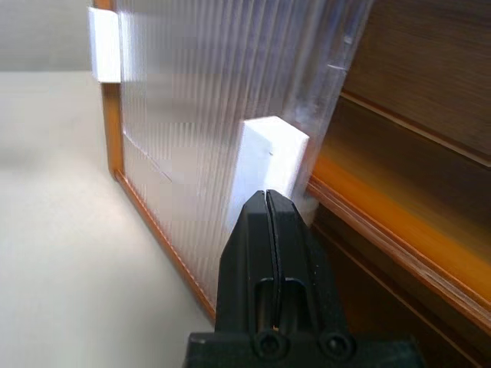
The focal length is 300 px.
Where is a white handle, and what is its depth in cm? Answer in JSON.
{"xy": [264, 157], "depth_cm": 10.3}
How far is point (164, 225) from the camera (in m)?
0.281
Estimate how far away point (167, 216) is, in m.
0.271
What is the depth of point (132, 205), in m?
0.346
